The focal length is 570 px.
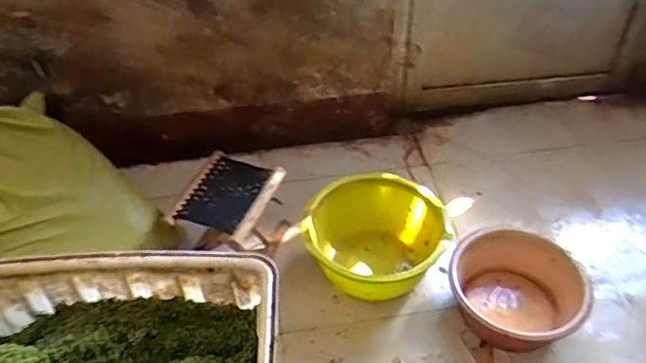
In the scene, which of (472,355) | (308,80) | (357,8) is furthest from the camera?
(308,80)

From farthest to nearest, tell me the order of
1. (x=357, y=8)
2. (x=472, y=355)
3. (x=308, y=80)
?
(x=308, y=80) → (x=357, y=8) → (x=472, y=355)

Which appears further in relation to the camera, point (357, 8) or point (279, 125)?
point (279, 125)

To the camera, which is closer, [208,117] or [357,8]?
[357,8]

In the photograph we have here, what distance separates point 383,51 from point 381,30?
0.073 meters

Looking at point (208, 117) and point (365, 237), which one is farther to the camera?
point (208, 117)

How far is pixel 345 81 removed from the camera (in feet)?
6.294

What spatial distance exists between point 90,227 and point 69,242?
0.203 feet

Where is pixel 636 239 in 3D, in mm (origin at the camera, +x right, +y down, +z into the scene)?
(1028, 192, 1872)

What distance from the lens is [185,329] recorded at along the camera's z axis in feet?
4.030

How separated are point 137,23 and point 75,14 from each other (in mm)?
177

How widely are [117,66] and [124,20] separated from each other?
0.537 feet

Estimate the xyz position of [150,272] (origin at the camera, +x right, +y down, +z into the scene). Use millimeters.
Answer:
(-372, 197, 1235)

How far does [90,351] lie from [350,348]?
66.9cm

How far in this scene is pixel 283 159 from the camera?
6.758ft

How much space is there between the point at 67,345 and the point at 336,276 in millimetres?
683

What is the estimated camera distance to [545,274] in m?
1.595

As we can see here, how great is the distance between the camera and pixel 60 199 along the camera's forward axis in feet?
4.736

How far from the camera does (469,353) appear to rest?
153.6 centimetres

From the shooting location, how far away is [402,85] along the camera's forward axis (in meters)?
2.050

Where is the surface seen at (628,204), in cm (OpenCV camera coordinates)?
(107.8, 8.2, 201.8)

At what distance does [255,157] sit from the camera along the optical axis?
6.743 feet

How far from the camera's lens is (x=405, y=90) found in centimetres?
205.6
